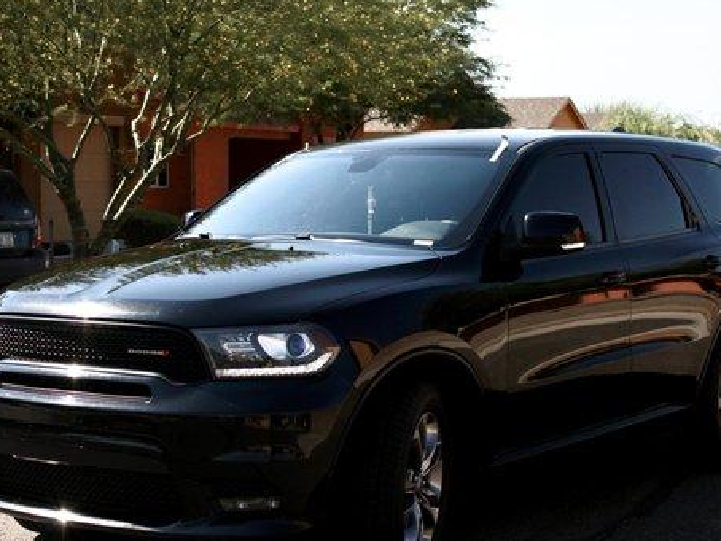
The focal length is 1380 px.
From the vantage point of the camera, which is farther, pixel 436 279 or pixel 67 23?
pixel 67 23

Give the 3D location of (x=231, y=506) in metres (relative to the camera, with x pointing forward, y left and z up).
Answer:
(4.66, 0.44, -0.80)

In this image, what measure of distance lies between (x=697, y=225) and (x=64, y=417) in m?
3.99

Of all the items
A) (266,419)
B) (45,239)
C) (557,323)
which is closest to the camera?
(266,419)

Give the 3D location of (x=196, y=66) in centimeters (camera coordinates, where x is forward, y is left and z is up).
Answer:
(1840, 218, 272)

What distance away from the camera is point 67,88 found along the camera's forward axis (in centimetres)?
1904

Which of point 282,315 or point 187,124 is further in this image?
point 187,124

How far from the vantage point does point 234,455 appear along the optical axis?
4.61 metres

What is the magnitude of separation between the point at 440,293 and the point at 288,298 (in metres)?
0.72

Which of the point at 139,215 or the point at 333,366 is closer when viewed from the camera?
the point at 333,366

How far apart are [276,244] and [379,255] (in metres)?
0.57

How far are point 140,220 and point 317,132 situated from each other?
9413 mm

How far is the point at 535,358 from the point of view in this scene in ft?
19.1

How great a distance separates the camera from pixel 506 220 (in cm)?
589

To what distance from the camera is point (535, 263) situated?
5.95 metres

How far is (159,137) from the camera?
67.1 ft

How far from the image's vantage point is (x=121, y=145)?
31317mm

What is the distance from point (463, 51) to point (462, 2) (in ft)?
6.70

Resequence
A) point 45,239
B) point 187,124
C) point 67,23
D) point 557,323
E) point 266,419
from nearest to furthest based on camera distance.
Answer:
point 266,419, point 557,323, point 67,23, point 187,124, point 45,239

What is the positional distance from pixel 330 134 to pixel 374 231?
3406cm

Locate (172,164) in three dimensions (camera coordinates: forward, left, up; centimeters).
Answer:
(3368, 458, 258)

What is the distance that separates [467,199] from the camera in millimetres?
5954

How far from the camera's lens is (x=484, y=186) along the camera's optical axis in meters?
6.00
